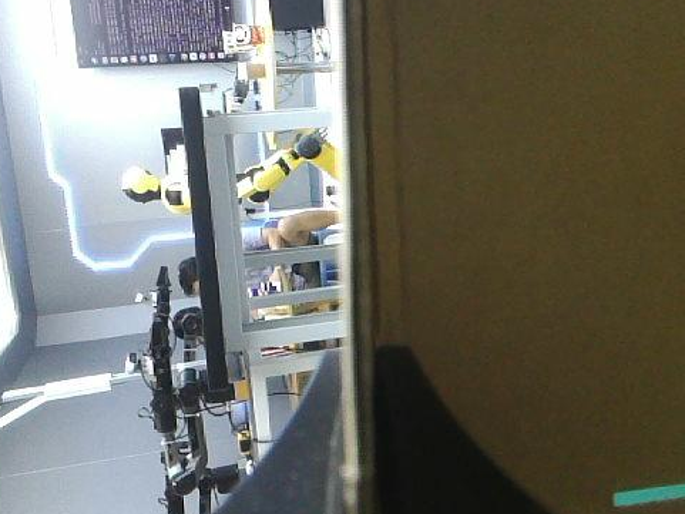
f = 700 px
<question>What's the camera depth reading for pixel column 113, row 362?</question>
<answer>4.82m</answer>
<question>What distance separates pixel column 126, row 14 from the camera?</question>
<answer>4.52m</answer>
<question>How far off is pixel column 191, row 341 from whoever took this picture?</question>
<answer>1.87m</answer>
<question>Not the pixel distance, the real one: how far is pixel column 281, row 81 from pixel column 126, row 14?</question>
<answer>1.68m</answer>
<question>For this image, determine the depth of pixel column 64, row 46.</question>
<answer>4.55m</answer>
